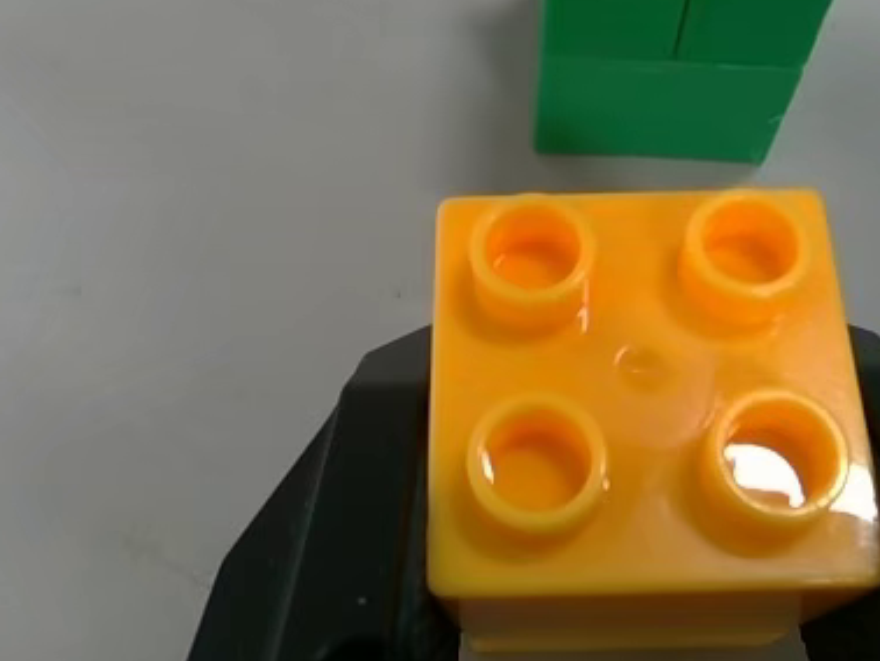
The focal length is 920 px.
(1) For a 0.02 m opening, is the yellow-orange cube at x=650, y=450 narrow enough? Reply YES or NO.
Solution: NO
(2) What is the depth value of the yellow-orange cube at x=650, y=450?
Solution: Seen from the camera, the yellow-orange cube at x=650, y=450 lies at a depth of 0.070 m.
